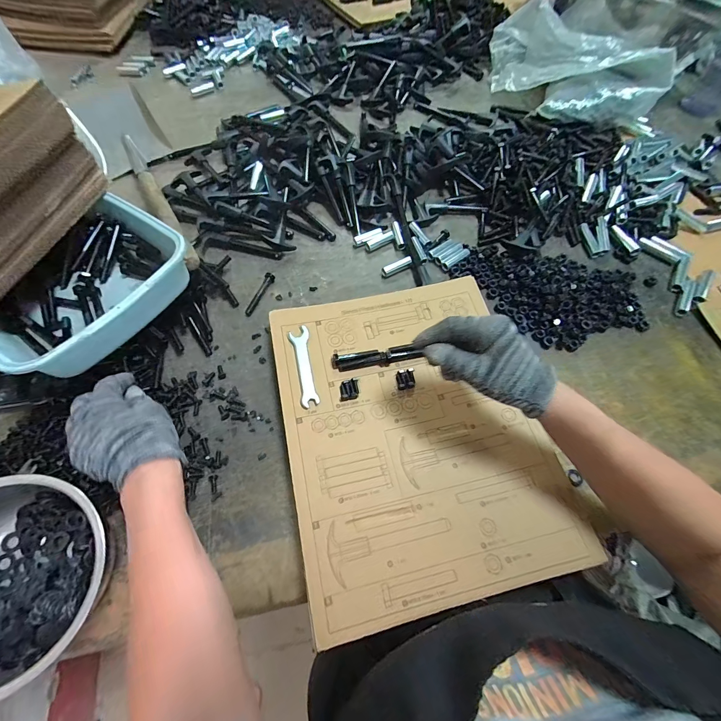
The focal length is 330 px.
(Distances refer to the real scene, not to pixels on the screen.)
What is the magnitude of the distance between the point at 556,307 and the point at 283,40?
3.182 feet

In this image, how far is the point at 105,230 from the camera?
0.485 metres

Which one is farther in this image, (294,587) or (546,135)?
(546,135)

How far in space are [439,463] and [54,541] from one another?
417 millimetres

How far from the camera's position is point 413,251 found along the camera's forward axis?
0.555 m

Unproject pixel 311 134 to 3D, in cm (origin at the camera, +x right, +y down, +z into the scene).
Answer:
(-9.2, -42.6, 63.1)

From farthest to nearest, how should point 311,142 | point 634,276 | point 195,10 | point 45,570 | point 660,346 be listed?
point 195,10 → point 311,142 → point 634,276 → point 660,346 → point 45,570

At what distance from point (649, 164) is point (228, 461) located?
0.947 m

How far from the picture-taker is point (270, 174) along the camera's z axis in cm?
62.7

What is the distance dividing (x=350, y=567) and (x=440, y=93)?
0.978m

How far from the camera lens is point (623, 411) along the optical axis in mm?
450

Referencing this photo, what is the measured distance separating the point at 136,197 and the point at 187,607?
2.243ft

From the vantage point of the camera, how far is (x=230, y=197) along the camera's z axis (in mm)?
585

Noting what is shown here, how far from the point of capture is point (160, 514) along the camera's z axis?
11.50 inches

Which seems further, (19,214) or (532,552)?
(19,214)

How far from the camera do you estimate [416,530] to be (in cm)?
35.5

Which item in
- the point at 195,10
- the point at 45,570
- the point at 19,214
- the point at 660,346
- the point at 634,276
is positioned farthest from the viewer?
the point at 195,10

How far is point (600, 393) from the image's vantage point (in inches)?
18.16

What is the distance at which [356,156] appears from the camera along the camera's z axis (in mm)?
645

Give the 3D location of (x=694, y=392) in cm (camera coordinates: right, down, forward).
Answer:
(46.5, 4.5, 46.5)

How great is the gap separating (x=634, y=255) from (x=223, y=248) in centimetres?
68.4

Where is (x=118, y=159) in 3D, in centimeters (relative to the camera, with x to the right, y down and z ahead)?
(-47.0, -39.1, 65.0)

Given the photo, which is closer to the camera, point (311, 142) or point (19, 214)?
point (19, 214)
